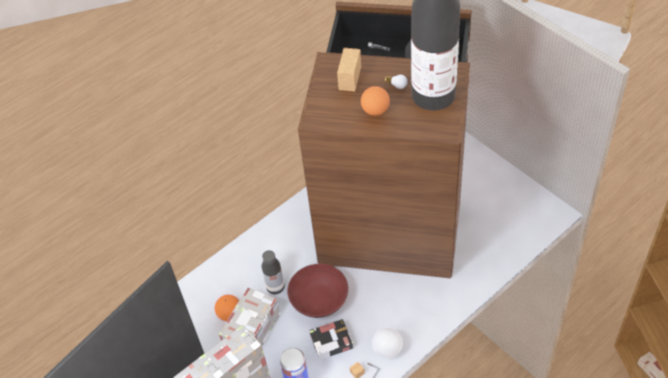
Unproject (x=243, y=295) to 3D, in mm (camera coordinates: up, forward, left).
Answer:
(-242, 2054, 204)

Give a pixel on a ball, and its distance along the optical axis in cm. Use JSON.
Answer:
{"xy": [375, 101], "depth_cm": 176.4}

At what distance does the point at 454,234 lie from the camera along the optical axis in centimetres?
199.0

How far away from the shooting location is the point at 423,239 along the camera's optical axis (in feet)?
6.624

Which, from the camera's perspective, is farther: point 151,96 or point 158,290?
point 151,96

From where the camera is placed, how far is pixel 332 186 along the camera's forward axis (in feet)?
6.307

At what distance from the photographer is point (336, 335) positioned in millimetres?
2025

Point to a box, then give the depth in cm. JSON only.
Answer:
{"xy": [253, 315], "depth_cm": 202.1}

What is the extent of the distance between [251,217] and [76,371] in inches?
72.31

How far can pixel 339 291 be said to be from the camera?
211.1cm

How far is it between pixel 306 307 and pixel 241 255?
223 mm

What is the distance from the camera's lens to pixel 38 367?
3.088 meters

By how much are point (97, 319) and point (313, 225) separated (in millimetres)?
1433

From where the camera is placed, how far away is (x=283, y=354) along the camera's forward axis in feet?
6.187

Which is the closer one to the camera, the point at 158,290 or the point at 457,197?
the point at 158,290

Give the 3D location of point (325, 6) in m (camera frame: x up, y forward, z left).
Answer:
(0.828, 4.123, 0.038)

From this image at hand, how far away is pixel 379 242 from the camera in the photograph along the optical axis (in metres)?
2.058

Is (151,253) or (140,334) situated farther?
(151,253)

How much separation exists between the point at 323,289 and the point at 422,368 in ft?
3.230
